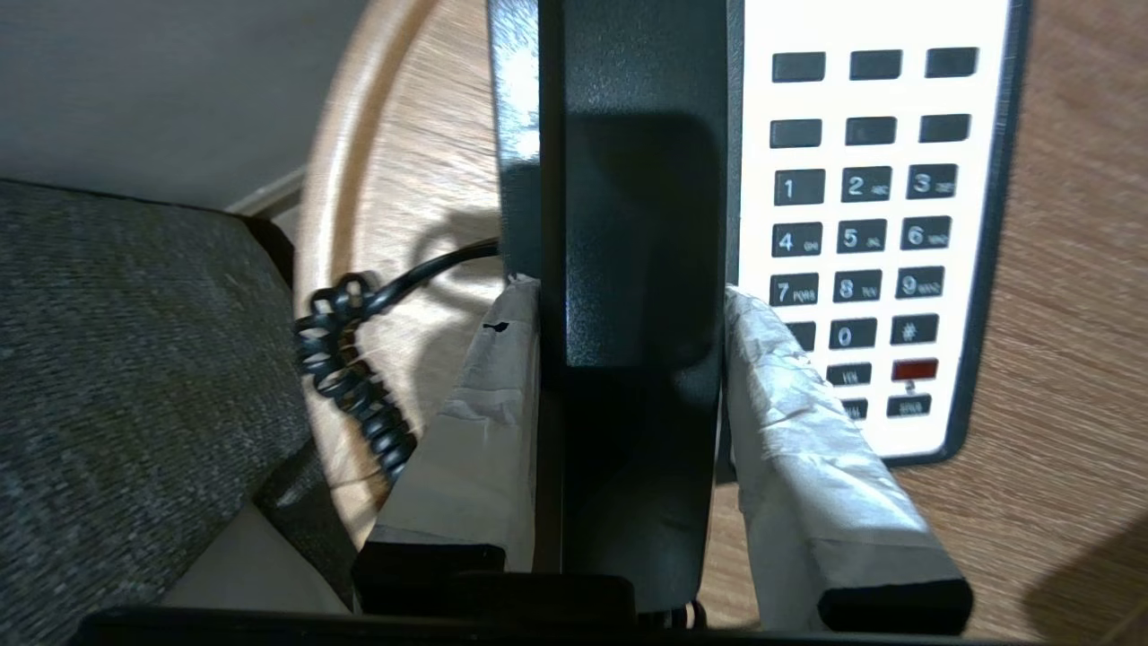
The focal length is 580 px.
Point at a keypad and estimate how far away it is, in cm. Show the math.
Position in the image: (795, 236)
Edges: (772, 240), (821, 240)
Size in pixels = 821 - 772 = 49 px
Real size ≈ 1.4 cm
Depth = focal length · real size / size in pixels = 580 · 1.4 / 49 = 16.6 cm
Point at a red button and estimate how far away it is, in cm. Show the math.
Position in the image: (918, 369)
Edges: (893, 370), (937, 368)
Size in pixels = √((937 - 893)² + (370 - 368)²) = 44 px
Real size ≈ 1.4 cm
Depth = focal length · real size / size in pixels = 580 · 1.4 / 44 = 18.5 cm
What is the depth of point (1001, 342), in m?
0.240
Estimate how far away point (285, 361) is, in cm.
57.5
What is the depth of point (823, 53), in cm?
15.8
